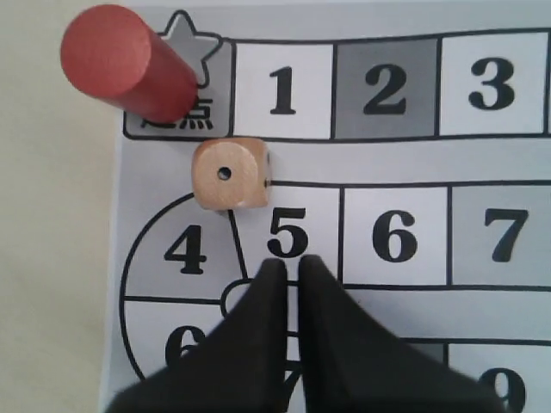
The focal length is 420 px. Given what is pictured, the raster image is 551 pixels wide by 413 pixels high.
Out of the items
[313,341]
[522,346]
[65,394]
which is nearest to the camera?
[313,341]

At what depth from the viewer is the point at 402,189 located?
190mm

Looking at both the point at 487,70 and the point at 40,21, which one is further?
the point at 40,21

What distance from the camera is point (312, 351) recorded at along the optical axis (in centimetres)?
8.4

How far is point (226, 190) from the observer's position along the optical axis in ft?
0.553

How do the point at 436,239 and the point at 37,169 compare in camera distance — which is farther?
the point at 37,169

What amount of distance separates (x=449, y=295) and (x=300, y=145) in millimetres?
93

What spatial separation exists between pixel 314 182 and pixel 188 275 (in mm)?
73

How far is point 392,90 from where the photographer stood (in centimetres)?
19.3

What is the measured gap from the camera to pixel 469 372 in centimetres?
18.3

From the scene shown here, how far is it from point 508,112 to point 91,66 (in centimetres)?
17.1

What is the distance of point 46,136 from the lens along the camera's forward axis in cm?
20.9

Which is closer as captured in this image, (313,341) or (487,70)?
(313,341)

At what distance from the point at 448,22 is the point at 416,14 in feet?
0.049

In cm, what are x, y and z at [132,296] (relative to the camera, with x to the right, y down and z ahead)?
(-6.7, 5.0, 20.2)

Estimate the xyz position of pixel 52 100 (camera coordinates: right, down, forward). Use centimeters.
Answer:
(-10.8, -4.4, 20.9)

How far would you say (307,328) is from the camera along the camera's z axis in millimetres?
93

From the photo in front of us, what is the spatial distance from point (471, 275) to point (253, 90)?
5.03 inches

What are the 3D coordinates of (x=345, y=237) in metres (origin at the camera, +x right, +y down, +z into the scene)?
(0.032, 0.022, 0.192)

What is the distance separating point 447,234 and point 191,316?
12.2cm

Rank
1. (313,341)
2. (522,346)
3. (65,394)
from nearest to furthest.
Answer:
(313,341) < (522,346) < (65,394)

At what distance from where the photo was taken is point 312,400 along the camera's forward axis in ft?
0.296

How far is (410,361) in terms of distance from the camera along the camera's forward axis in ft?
0.212
